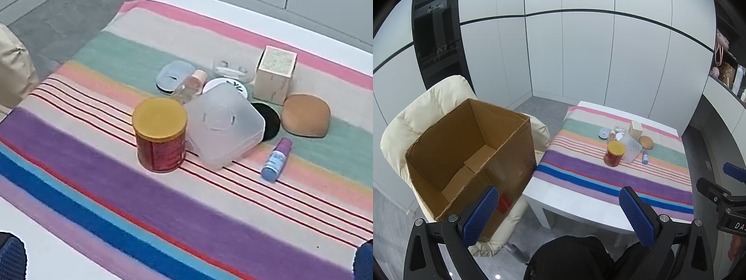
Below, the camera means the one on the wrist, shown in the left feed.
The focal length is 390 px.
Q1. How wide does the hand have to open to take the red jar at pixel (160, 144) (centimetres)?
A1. approximately 4.9 cm

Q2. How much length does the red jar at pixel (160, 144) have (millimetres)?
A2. approximately 79 mm

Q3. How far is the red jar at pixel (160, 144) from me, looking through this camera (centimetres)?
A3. approximately 38.9 cm

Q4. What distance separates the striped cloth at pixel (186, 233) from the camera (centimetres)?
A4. approximately 37.7 cm

